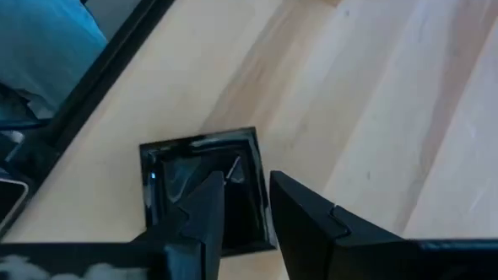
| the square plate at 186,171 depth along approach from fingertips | 3cm |
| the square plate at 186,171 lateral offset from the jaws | 3cm left |
